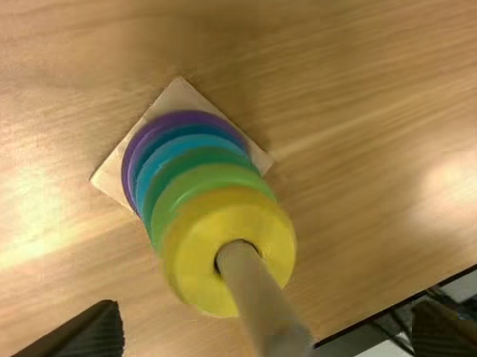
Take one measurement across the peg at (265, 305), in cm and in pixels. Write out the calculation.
Physical size ≈ 1.4 cm
Edge pixels: (239, 317), (286, 296)
Size in the image = √((286 - 239)² + (317 - 296)²) = 51 px
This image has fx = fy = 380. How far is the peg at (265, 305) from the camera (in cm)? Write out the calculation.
Distance = focal length · physical size / size in the image = 380 · 1.4 / 51 = 10.4 cm
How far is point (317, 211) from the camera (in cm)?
30.1
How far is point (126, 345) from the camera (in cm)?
28.4
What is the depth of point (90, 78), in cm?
22.2
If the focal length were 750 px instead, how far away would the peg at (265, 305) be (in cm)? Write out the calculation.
Distance = focal length · physical size / size in the image = 750 · 1.4 / 51 = 20.6 cm
